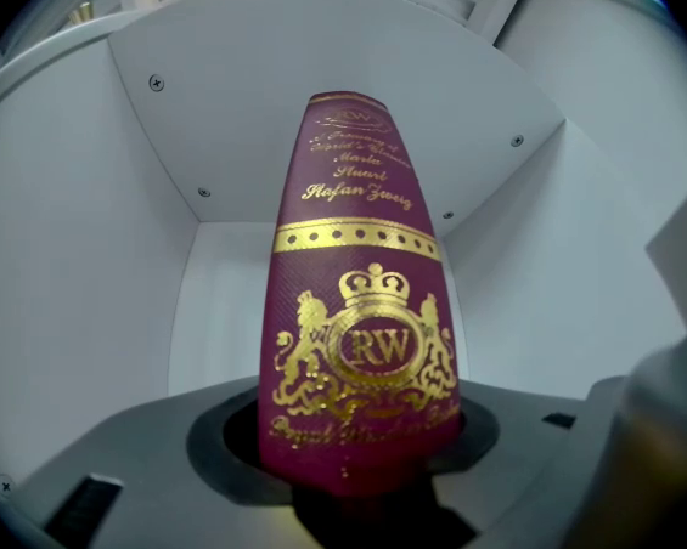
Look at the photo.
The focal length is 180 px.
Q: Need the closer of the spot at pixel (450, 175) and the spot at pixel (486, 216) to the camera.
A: The spot at pixel (450, 175)
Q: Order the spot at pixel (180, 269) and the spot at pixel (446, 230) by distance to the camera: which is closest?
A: The spot at pixel (180, 269)
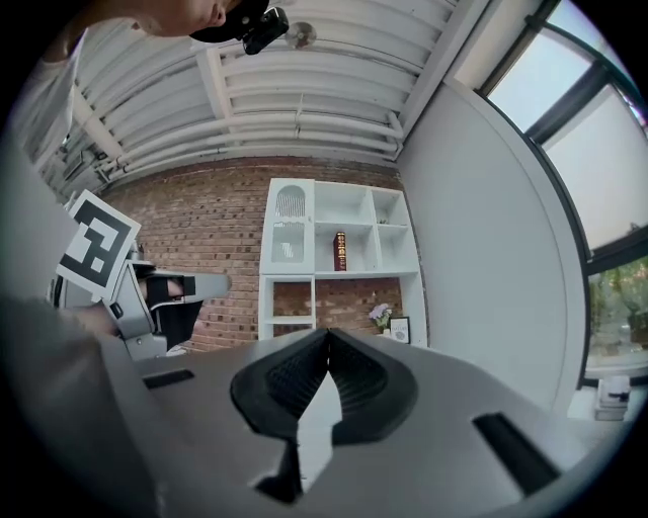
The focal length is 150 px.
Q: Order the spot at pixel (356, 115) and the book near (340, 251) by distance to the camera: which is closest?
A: The book near (340, 251)
